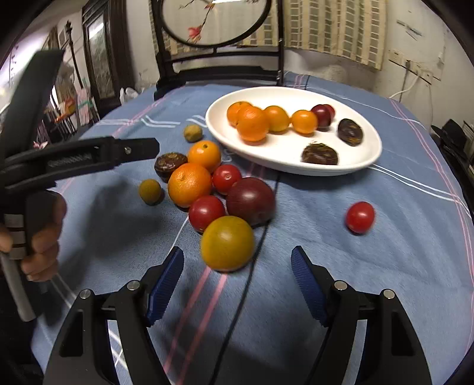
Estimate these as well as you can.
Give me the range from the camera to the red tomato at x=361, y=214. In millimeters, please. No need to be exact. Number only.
132

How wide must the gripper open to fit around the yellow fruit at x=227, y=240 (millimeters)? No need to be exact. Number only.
37

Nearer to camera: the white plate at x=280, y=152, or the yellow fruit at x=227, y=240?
yellow fruit

